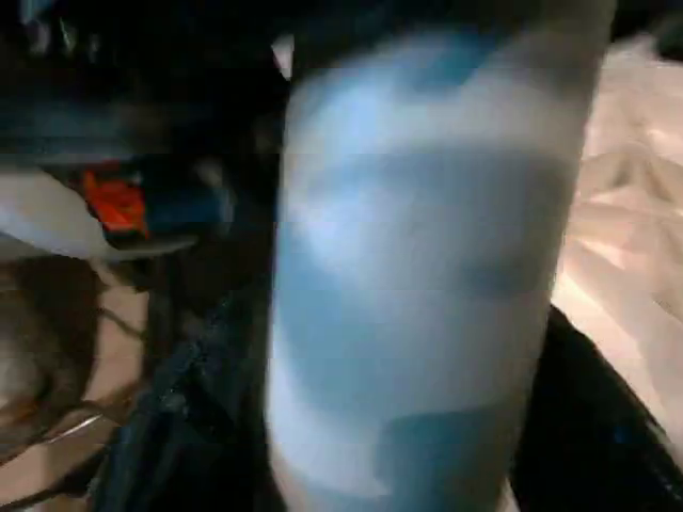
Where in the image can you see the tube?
(426,267)

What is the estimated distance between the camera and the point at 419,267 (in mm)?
54

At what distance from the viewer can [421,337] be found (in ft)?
0.187
